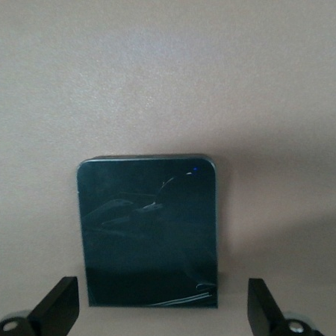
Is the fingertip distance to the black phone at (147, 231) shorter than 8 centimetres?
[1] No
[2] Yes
[2] Yes
